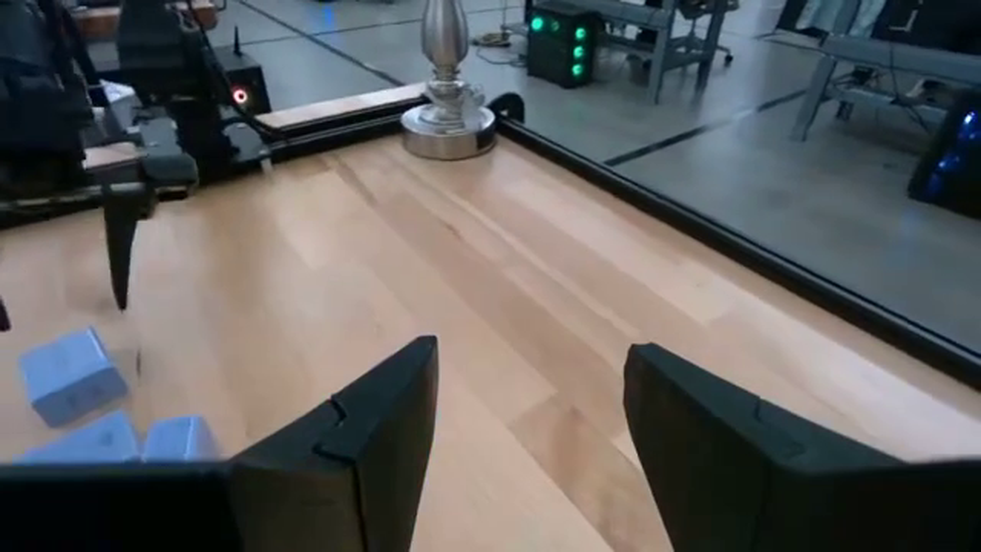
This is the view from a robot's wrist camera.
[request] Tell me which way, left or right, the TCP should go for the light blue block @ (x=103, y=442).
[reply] Left.
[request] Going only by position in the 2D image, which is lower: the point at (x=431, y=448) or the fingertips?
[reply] The point at (x=431, y=448).
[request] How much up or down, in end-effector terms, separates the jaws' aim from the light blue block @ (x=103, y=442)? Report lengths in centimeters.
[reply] 13.6 centimetres down.
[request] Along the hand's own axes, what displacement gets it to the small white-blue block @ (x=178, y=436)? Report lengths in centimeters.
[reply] 17.6 centimetres to the left, 11.9 centimetres down, 12.1 centimetres forward.
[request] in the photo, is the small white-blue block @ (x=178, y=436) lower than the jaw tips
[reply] Yes.
